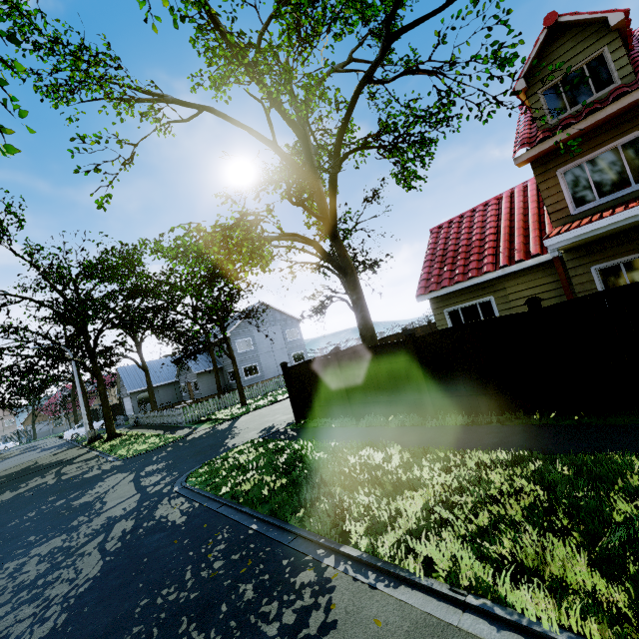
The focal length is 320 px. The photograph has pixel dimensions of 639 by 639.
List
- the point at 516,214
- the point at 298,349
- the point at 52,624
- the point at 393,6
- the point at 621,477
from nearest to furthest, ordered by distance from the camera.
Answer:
1. the point at 621,477
2. the point at 52,624
3. the point at 393,6
4. the point at 516,214
5. the point at 298,349

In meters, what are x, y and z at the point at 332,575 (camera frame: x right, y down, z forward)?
(0.16, 2.97, 3.71)

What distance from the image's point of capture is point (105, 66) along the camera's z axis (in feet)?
31.4

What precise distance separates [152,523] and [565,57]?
51.3 ft

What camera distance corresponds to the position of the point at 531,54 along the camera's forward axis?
9.24m

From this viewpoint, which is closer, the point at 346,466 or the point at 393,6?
the point at 346,466

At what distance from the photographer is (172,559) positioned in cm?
497

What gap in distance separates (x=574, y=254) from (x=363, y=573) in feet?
33.7

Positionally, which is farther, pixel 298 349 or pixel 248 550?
pixel 298 349

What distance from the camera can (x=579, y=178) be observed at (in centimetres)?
912

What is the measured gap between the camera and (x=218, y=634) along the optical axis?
10.8 ft

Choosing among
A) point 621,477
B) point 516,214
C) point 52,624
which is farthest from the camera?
point 516,214

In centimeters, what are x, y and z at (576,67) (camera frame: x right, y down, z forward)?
(709, -695, 880)

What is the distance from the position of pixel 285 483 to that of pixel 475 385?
15.0 ft

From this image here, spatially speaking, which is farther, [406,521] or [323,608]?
[406,521]

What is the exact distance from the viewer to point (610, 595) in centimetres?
242

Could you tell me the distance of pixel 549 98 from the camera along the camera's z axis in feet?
30.7

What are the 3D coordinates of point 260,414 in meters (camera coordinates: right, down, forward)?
(-3.12, 5.01, 16.78)

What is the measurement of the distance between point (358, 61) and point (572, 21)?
9.37 m

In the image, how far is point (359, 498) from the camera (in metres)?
5.02

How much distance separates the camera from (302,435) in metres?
10.1

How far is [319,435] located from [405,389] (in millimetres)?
2945

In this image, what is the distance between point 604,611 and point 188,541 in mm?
5513
